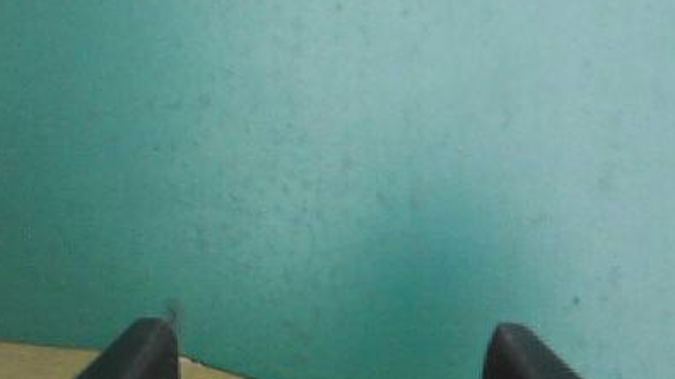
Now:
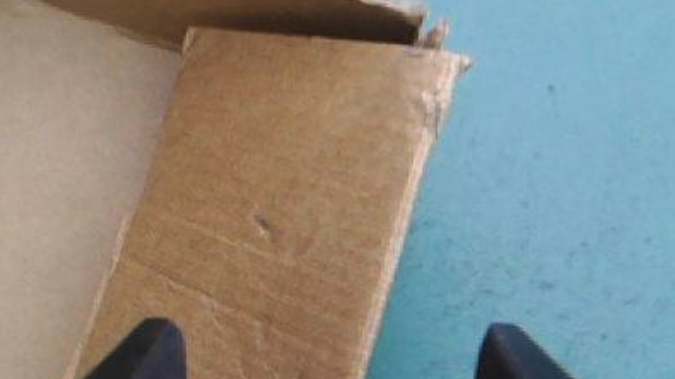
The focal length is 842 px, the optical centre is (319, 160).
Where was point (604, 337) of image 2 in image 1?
[157, 152]
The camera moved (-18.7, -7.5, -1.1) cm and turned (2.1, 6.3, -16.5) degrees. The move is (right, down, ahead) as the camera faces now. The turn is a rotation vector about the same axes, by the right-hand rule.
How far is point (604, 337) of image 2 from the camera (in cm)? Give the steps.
In image 1: (157, 152)
Lens distortion: small
Corrected for the turn = (157, 152) rotated by (-2.1, -6.3, 16.5) degrees = (65, 122)
Disparity in x = 65 - 604 = -539 px
Pixels from centre = 65 - 319 = -254 px
Depth = (focal length * move right - pixels from centre * move ahead) / disparity = (842 * (-18.7) - (-254) * (-1.1)) / (-539) = (-15745.4 - 279.4) / (-539) = -16024.8 / (-539) = 29.7 cm
